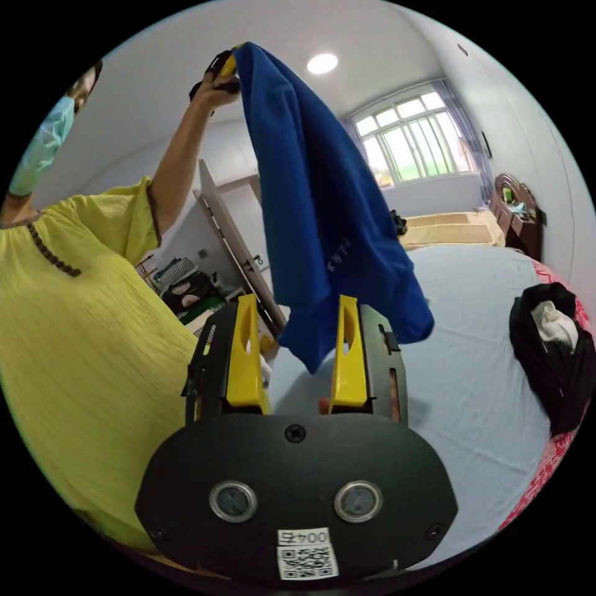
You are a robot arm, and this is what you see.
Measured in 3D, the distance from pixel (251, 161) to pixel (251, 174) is 0.3 m.
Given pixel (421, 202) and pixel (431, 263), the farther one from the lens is pixel (421, 202).
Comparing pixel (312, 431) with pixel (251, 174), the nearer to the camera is pixel (312, 431).
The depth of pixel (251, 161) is 2.0 m.
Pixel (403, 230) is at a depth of 2.0 m.
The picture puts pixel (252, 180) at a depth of 2.2 m.
